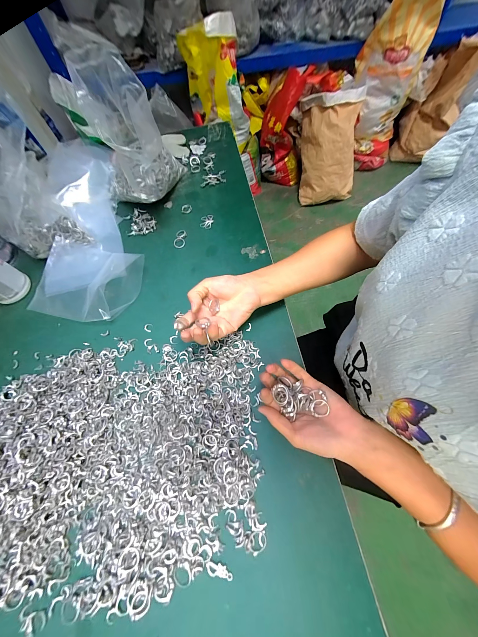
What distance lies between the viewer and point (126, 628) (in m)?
0.24

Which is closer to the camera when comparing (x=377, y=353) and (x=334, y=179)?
(x=377, y=353)

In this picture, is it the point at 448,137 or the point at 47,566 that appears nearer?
the point at 448,137

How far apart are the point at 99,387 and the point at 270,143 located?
5.436ft

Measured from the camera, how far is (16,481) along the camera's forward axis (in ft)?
0.92

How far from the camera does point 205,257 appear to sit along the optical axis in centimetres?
44.7

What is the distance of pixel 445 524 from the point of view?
0.721 feet

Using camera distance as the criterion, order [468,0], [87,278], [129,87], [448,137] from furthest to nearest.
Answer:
[468,0], [87,278], [129,87], [448,137]

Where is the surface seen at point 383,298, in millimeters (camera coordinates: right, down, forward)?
(140, -19, 222)

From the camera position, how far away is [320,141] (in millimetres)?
1274

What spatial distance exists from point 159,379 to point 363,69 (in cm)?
189.6

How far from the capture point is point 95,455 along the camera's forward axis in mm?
307

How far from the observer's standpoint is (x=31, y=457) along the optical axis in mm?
293

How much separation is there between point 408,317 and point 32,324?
55.8 centimetres

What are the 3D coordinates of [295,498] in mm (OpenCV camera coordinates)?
(70, 221, 282)

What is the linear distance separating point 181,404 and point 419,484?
0.931 feet

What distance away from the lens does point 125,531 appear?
0.27 meters

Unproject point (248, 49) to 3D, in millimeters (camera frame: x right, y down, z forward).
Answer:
(51, -1474, 1259)

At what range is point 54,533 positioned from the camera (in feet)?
0.90

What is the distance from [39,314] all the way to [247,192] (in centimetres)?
48.0

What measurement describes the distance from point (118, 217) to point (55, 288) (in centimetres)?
20.7

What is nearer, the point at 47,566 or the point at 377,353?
the point at 377,353

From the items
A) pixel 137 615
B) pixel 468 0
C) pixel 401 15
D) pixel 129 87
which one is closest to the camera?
pixel 137 615
